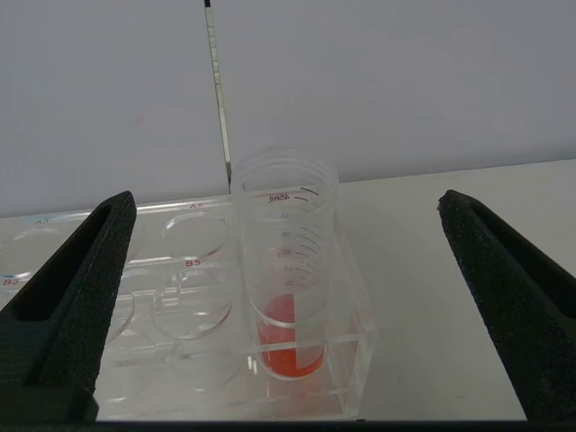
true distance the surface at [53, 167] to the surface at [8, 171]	3.3 cm
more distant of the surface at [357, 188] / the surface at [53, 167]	The surface at [357, 188]
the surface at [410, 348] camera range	21.6 cm
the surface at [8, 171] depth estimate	26.8 cm
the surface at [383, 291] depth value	24.7 cm
